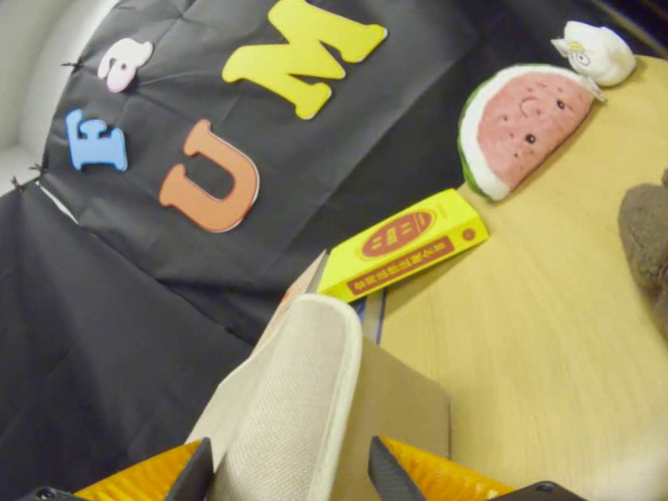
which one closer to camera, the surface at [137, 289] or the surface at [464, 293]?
surface at [464, 293]
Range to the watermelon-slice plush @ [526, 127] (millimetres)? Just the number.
359
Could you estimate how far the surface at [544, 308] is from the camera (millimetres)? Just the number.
241
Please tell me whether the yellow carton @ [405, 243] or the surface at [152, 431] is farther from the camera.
surface at [152, 431]
